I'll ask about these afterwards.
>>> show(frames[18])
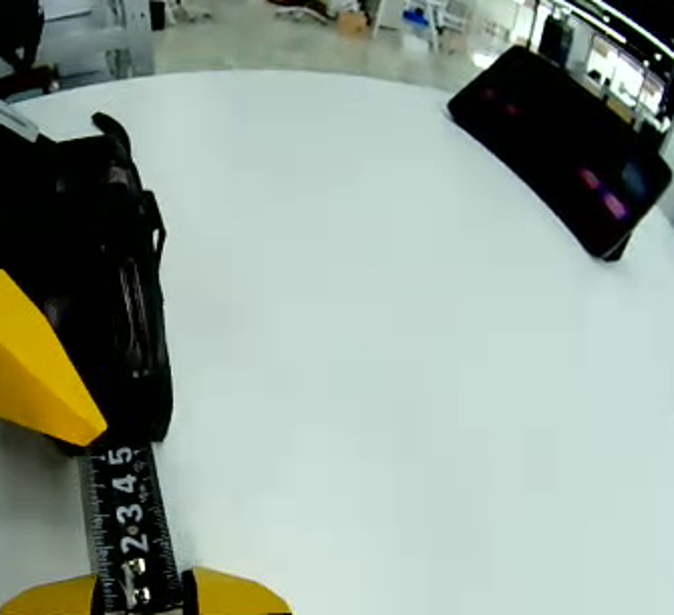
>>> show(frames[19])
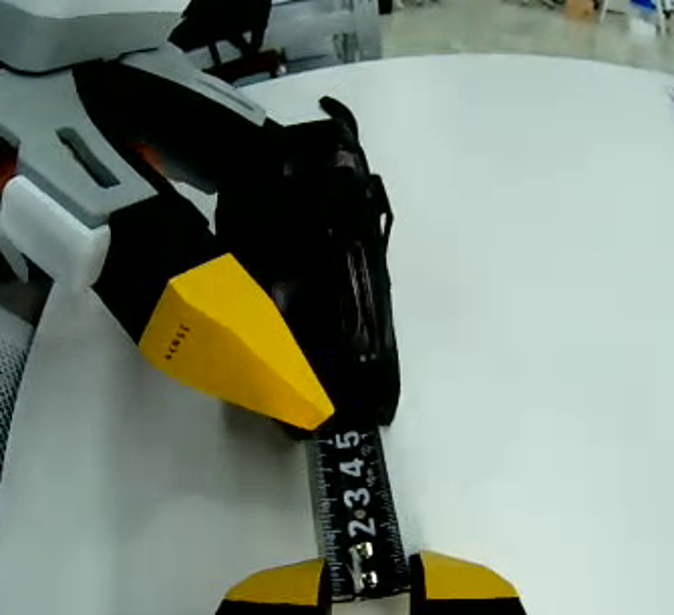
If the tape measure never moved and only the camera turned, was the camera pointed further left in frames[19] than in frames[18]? Yes.
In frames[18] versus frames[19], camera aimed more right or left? Right.
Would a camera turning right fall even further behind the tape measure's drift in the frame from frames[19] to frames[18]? Yes.
